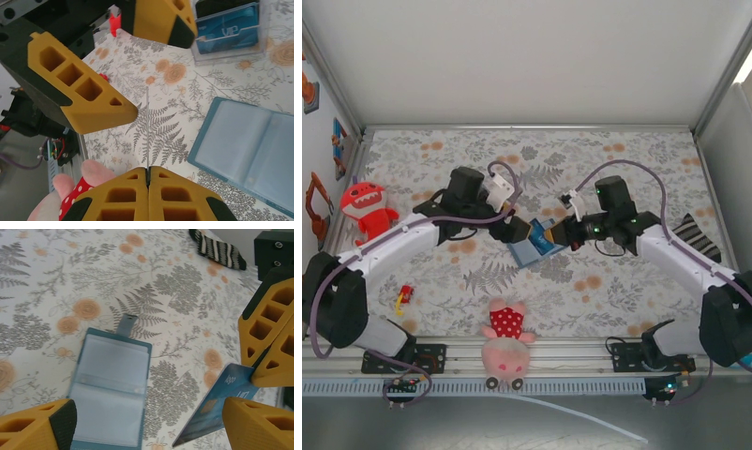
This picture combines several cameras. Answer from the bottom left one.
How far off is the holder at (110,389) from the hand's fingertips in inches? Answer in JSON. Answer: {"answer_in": 6.2}
